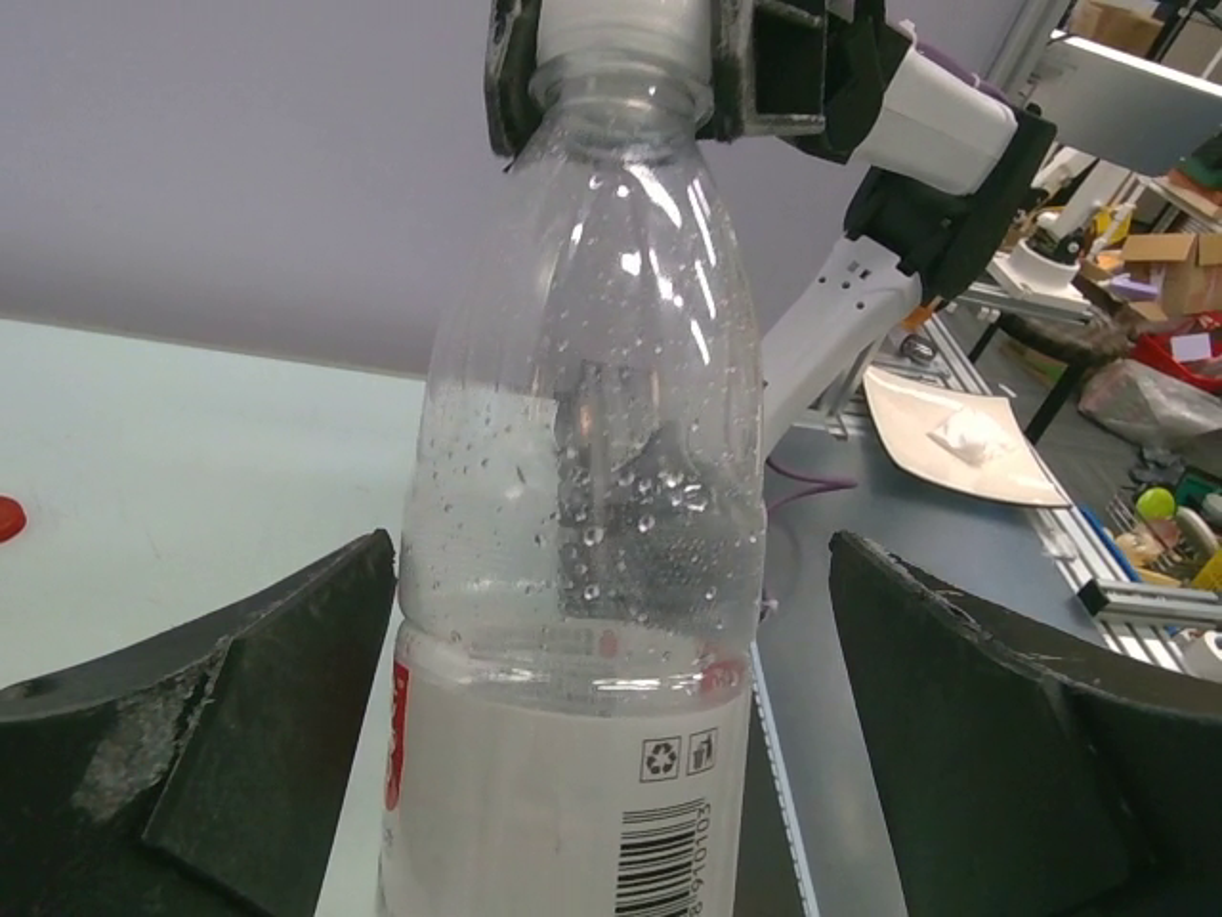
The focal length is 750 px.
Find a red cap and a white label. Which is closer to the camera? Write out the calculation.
Red cap: at (6, 516), depth ~ 52.9 cm
White label: at (554, 803), depth ~ 10.6 cm
Depths: 10.6 < 52.9
Answer: white label
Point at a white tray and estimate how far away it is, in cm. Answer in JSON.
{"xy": [913, 411], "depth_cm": 93.9}
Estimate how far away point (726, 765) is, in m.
0.12
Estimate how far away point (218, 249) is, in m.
0.74
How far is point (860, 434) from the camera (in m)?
0.90
